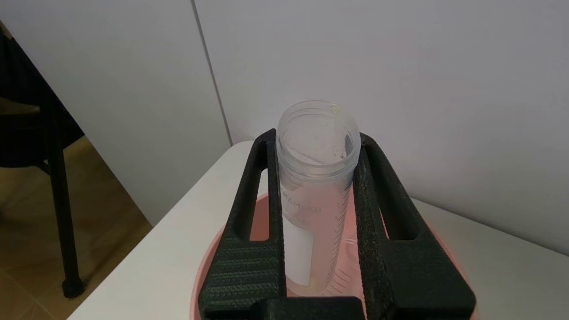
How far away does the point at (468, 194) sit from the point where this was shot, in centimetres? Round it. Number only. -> 27
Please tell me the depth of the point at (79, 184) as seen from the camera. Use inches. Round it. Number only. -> 55
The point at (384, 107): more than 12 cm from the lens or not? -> Yes
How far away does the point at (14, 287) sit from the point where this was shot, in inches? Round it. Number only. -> 42
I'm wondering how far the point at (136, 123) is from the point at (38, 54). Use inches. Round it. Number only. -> 7
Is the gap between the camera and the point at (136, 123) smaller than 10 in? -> No
